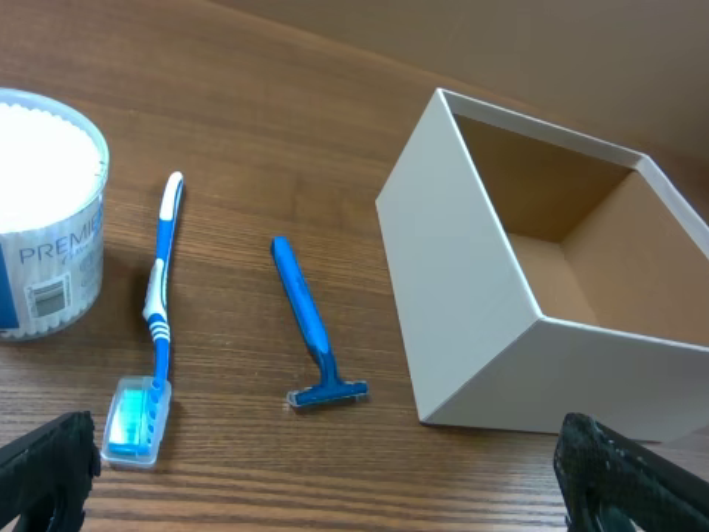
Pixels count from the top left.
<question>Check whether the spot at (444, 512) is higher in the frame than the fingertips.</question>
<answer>No.</answer>
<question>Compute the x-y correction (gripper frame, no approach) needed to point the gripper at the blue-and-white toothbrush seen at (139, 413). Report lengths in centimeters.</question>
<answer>Shift 8.2 cm to the left and 7.7 cm down.</answer>
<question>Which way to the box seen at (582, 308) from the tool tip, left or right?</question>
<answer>For the box seen at (582, 308), it's right.</answer>
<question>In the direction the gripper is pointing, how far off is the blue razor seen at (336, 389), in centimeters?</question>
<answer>Estimated 12.7 cm.</answer>
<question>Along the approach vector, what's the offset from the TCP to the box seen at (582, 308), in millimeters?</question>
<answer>The box seen at (582, 308) is 262 mm ahead.</answer>
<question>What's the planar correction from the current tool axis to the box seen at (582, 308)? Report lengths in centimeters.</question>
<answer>Aligning the claw with the box seen at (582, 308) in the gripper's frame takes 20.6 cm to the right and 12.7 cm down.</answer>
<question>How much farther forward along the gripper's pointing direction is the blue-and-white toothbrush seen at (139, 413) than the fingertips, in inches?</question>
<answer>Roughly 3.5 in ahead of the tips.</answer>
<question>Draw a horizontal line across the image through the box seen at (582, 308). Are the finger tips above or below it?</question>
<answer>In the image, the finger tips are below the box seen at (582, 308).</answer>
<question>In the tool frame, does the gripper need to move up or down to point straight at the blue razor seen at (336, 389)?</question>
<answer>In the gripper's frame, pointing straight at the blue razor seen at (336, 389) requires the gripper to move down.</answer>
